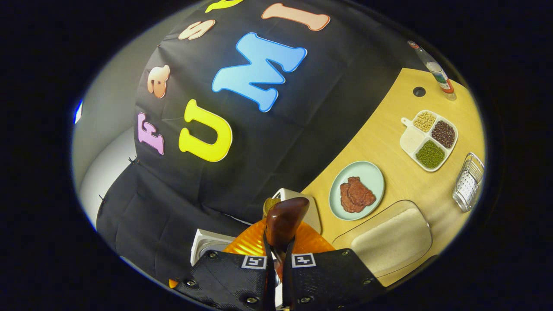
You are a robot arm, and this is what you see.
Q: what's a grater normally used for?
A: shredding food like cheese
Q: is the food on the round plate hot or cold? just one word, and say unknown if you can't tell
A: unknown
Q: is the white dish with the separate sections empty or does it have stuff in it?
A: it has stuff in it
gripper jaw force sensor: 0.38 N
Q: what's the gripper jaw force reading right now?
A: 0.38 N
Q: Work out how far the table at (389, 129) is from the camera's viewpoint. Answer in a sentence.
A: It's roughly 34.2 centimetres from the lens.
